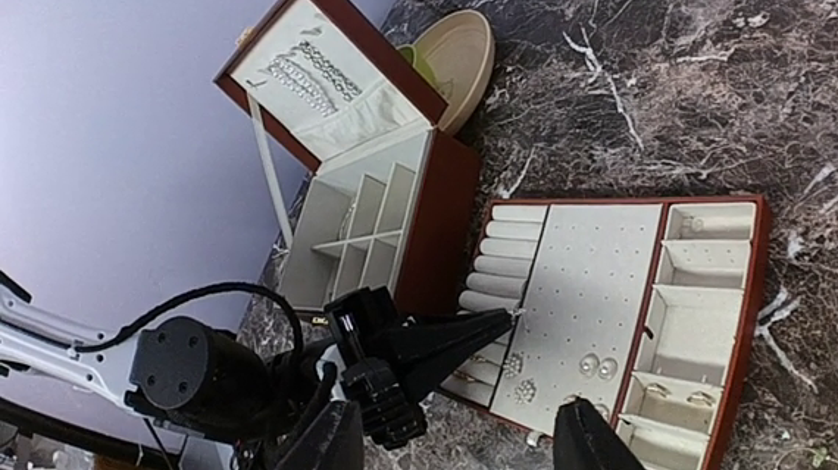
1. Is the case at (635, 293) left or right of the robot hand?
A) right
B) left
A
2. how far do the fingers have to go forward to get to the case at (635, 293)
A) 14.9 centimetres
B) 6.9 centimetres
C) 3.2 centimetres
A
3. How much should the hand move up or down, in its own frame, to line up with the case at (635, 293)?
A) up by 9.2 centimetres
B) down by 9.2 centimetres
B
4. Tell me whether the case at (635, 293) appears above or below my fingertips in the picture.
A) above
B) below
A
